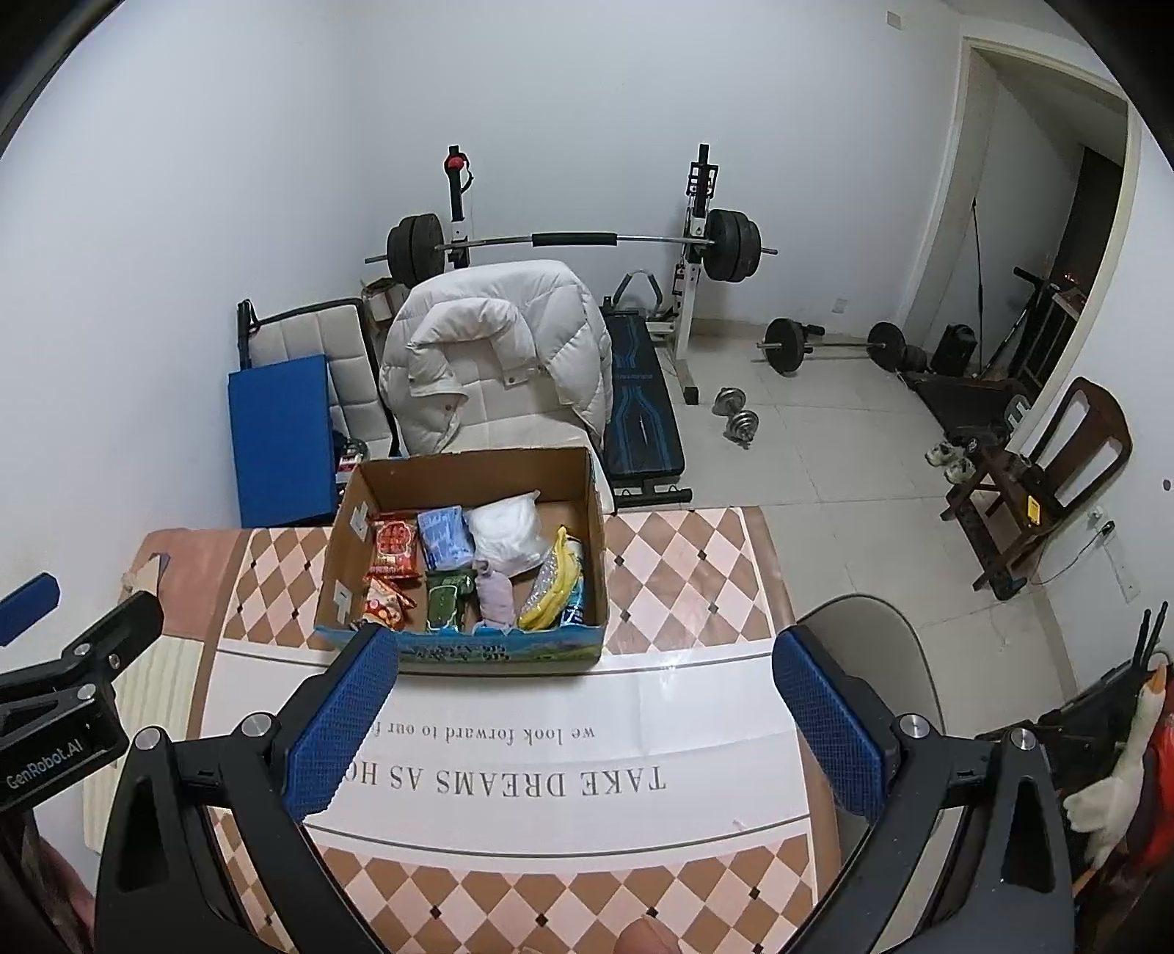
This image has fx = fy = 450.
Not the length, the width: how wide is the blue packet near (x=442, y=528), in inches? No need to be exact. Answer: 3 inches
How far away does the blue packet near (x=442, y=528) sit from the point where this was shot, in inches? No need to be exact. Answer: 24 inches
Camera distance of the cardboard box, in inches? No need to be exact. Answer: 25 inches
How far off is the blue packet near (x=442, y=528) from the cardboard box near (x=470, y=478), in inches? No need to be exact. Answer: 3 inches
